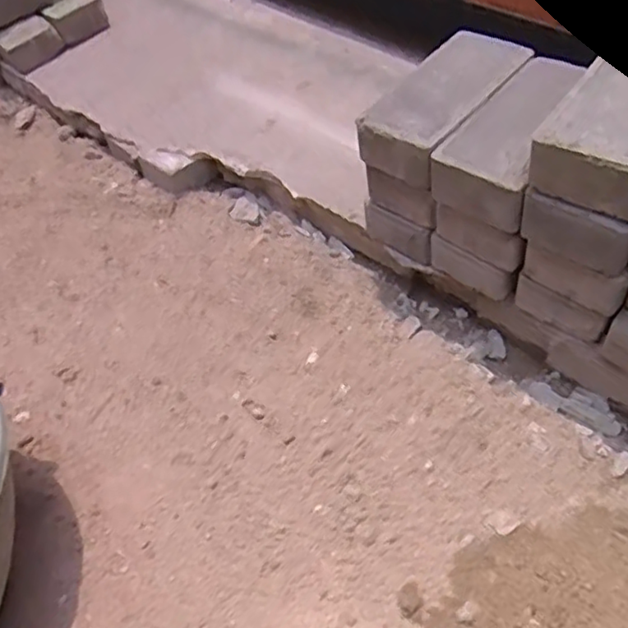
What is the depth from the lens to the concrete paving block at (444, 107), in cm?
73.6
